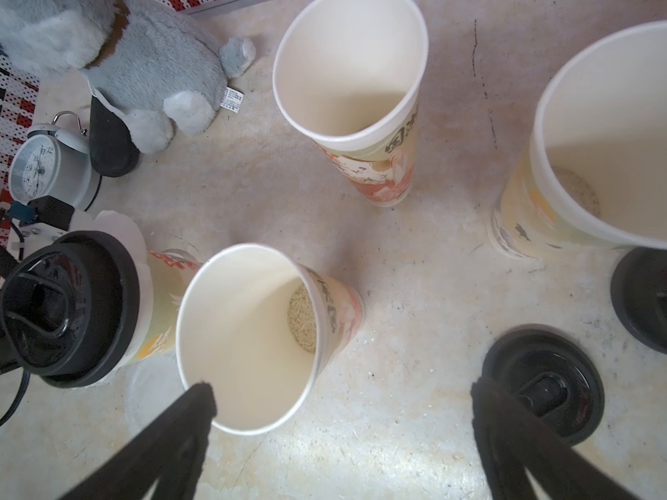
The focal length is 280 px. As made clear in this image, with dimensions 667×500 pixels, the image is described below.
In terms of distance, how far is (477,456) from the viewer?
0.835 ft

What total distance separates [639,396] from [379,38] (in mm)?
332

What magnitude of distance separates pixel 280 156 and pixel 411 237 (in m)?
0.19

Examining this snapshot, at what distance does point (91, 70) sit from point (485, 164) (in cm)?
43.2

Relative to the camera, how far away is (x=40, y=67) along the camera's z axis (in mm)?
283

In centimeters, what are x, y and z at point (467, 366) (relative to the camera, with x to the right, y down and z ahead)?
(12.8, 10.4, 26.6)

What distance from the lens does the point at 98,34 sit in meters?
0.28

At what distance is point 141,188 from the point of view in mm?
423

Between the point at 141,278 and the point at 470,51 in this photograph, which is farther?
the point at 470,51

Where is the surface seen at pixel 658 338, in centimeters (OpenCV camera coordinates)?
(25.9, 6.5, 21.7)

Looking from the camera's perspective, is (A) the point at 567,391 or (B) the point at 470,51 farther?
(B) the point at 470,51

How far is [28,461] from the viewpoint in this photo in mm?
413

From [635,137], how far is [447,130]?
168 millimetres

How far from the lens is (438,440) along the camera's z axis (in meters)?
0.27

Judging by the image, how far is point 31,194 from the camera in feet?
1.40

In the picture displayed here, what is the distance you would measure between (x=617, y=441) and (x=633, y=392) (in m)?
0.04

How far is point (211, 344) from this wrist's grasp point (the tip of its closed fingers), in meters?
0.11

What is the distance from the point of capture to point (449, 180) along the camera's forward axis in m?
0.29

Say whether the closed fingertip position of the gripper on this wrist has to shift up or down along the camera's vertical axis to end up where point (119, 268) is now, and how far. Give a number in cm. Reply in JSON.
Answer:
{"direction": "up", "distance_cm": 3.9}

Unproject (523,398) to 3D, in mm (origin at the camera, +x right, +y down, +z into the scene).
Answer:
(164, 119, 239)

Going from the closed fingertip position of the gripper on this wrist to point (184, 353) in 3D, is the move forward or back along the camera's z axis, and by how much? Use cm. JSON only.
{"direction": "forward", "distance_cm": 6.2}

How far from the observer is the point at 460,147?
29.5 centimetres

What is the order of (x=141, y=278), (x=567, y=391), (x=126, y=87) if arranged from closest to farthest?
1. (x=141, y=278)
2. (x=567, y=391)
3. (x=126, y=87)

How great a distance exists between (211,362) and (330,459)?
0.20 meters

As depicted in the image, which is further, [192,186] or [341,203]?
[192,186]

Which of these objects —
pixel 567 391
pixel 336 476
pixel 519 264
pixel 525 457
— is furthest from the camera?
pixel 336 476

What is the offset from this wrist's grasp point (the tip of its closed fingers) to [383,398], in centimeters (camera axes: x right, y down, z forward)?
(4.9, 9.0, 18.8)
